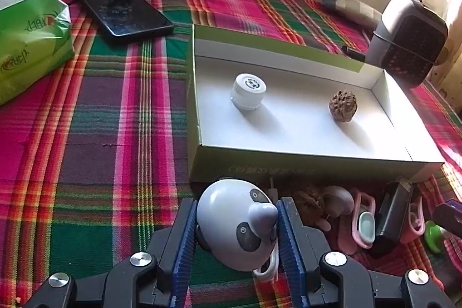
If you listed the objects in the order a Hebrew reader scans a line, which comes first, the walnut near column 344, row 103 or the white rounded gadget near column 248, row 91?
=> The walnut
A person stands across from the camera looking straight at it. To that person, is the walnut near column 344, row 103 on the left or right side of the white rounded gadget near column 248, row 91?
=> Left
